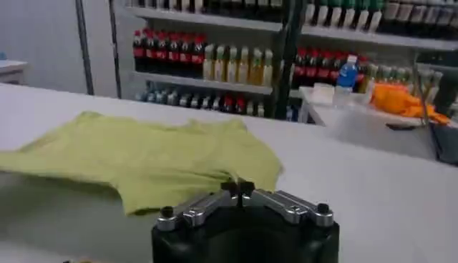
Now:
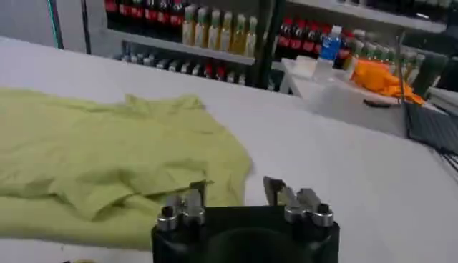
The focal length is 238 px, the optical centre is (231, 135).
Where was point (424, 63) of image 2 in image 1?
[443, 79]
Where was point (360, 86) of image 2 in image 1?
[380, 109]
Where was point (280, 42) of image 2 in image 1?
[297, 72]
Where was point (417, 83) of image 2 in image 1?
[438, 100]
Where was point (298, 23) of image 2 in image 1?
[311, 53]
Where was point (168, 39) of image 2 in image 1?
[190, 76]
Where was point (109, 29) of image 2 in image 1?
[137, 72]
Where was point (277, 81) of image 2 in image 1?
[295, 108]
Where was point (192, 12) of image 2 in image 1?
[211, 51]
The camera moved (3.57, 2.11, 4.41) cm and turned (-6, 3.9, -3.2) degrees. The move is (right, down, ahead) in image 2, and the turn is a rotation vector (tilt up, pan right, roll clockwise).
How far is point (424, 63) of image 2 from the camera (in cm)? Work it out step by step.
Match in image 1: (443, 79)
Lens distortion: small
Without the rotation = (443, 79) rotated by (6, -3.9, 3.2) degrees = (424, 67)
Disparity in y = 67 − 63 = 4 px, too small to triangulate
Depth ≈ 140.0 cm
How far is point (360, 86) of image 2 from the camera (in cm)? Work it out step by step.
Match in image 1: (380, 109)
Lens distortion: small
Without the rotation = (380, 109) rotated by (6, -3.9, 3.2) degrees = (362, 93)
Disparity in y = 93 − 86 = 7 px, too small to triangulate
Depth ≈ 101.5 cm
